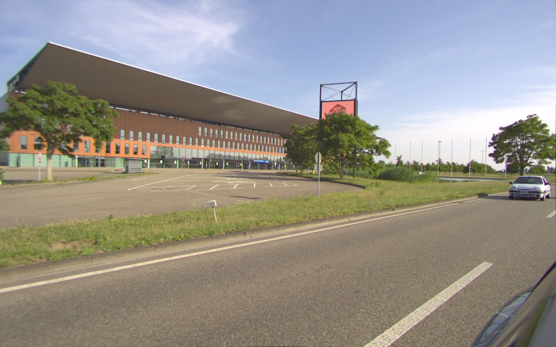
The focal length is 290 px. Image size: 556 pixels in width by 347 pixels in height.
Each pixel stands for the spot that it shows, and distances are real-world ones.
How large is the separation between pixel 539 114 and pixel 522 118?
2615 millimetres

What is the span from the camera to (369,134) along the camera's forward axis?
36872 millimetres

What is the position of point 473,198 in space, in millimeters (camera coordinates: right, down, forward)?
(11313, 1551, 16333)

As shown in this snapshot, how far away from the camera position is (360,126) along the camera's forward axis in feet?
116

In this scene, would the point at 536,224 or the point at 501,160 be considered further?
the point at 501,160

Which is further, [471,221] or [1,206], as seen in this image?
[1,206]

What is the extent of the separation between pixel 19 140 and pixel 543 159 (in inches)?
4291

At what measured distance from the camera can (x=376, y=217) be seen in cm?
934

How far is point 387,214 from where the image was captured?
10145mm

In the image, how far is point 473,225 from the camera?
26.5 ft

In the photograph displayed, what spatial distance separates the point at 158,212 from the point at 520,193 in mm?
19674

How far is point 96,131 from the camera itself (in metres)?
25.1

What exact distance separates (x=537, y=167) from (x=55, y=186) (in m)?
75.3

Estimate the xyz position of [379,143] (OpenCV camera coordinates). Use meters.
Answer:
(13.45, -3.26, 36.73)

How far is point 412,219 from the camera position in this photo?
9175 mm

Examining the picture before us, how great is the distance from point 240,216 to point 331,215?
9.11 feet

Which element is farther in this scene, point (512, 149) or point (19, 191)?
point (512, 149)

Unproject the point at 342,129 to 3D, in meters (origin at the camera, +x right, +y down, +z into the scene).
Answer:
(9.29, -5.38, 39.46)

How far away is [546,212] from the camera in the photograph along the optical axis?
10.8m

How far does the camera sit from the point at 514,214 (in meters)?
10.2

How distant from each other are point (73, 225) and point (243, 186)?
622 inches

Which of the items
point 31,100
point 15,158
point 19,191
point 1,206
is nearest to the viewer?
point 1,206

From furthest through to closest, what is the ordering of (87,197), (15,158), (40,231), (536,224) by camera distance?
(15,158)
(87,197)
(536,224)
(40,231)
